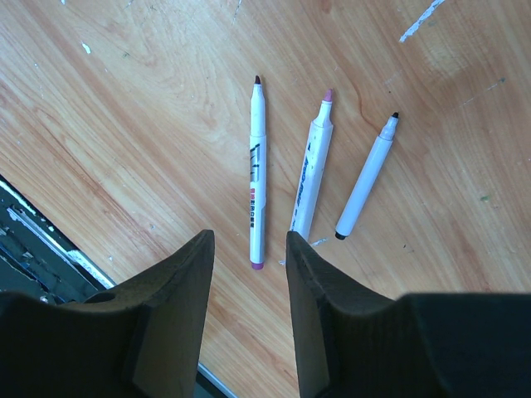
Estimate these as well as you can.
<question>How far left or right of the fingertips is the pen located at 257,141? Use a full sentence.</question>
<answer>The horizontal offset in the image from the tool tip to the pen located at 257,141 is 0.3 cm right.</answer>
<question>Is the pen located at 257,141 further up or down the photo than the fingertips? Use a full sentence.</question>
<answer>The pen located at 257,141 is further up in the photo.</answer>
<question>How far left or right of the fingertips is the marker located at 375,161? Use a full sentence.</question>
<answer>The horizontal offset in the image from the tool tip to the marker located at 375,161 is 7.0 cm right.</answer>
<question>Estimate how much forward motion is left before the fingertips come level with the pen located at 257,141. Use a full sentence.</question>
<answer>The pen located at 257,141 lies ahead of the gripper tips, along the gripper axis, by 6.6 cm.</answer>
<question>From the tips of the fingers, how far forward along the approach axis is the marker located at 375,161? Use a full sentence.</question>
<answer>Moving straight along its axis, the tool tip reaches the level of the marker located at 375,161 after 5.2 cm.</answer>
